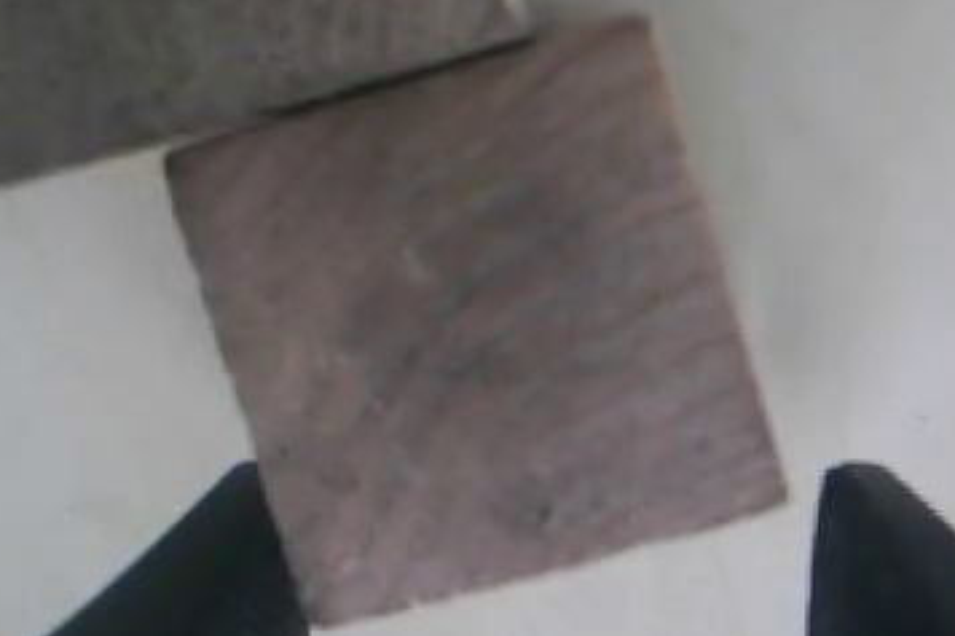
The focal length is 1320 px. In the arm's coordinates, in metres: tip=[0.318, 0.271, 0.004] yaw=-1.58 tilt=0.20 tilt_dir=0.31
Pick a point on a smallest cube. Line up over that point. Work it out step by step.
Smallest cube: at (478, 326)
Going straight down, the gripper lands at: (578, 465)
Gap right in the picture ≈ -0.006 m
Gap up in the picture ≈ 0.027 m
Picture right, in the arm's axes = (cos(yaw), sin(yaw)) = (cos(-1.58), sin(-1.58)) = (-0.009, -1.000)
Picture up, in the arm's axes = (-sin(yaw), cos(yaw)) = (1.000, -0.009)
Move = gap right × picture right + gap up × picture up = -0.006 × (-0.009, -1.000) + 0.027 × (1.000, -0.009) = (0.027, 0.006) m
New position = tip + move = (0.318, 0.271) + (0.027, 0.006) = (0.345, 0.277) m
Distance to move = √(0.027² + 0.006²) = 0.028 m
Lined up before moving (within 0.02 m)? 0.028 ≥ 0.02, so no
